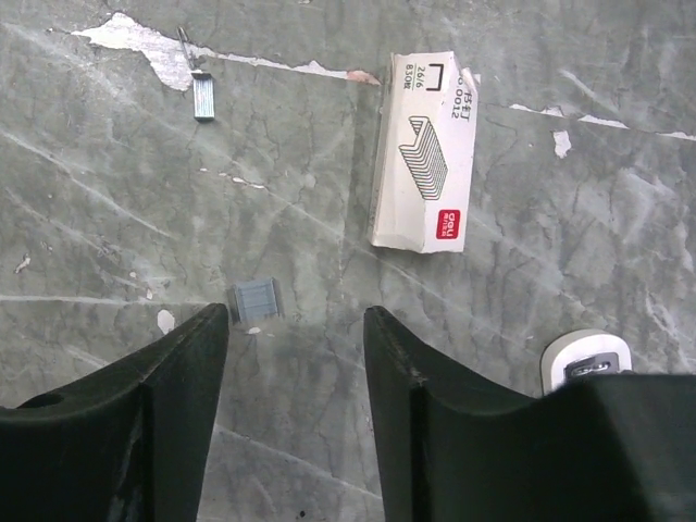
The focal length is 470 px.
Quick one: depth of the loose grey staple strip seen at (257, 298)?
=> 0.15 m
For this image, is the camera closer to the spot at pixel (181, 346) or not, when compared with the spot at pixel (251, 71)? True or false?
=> true
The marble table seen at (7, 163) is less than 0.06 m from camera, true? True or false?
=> false
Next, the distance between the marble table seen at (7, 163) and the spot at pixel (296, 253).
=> 0.09 m
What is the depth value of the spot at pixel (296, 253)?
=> 0.15 m
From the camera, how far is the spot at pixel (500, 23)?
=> 0.15 m
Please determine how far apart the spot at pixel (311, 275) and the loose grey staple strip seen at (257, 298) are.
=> 0.02 m
